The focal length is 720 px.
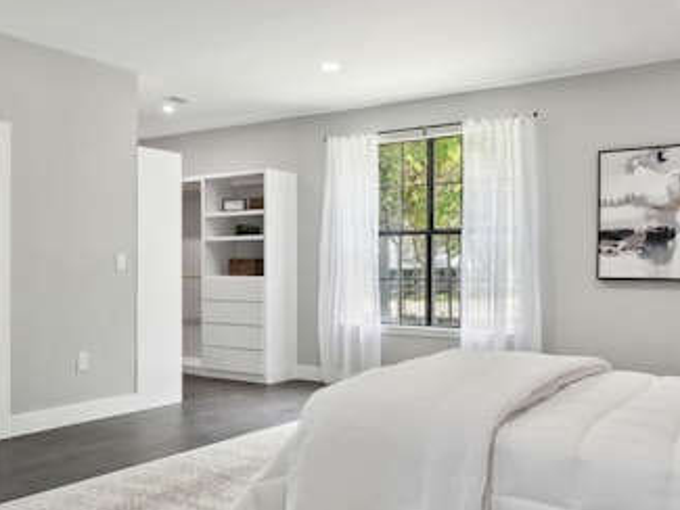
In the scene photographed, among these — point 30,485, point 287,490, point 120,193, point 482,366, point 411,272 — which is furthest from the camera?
point 411,272

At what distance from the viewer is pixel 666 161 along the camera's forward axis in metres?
5.01

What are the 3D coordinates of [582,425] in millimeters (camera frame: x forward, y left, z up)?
(2093, -701, -494)

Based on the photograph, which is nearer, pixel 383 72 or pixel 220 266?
pixel 383 72

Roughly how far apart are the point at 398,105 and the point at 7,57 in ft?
10.4

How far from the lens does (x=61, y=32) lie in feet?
14.8

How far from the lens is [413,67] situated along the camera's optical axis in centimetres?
529

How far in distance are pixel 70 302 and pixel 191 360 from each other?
2.64 meters

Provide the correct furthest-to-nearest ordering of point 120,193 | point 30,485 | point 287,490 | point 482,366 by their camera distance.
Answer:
point 120,193, point 30,485, point 482,366, point 287,490

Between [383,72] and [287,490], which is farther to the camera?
[383,72]

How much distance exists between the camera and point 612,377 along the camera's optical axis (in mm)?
2913

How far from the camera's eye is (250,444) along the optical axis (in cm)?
442

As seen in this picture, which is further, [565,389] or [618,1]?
[618,1]

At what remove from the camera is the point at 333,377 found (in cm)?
656

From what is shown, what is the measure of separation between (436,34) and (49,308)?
311cm

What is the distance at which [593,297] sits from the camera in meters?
5.32

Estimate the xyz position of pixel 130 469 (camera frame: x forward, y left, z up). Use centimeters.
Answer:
(387, 113, -116)

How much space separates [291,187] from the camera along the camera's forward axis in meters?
6.95

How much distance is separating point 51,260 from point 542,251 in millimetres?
3553

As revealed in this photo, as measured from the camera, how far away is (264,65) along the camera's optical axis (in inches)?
207

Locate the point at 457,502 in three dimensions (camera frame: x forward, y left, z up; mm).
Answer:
(2032, -330, -700)

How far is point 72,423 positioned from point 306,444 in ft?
10.4

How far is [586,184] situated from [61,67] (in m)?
3.81
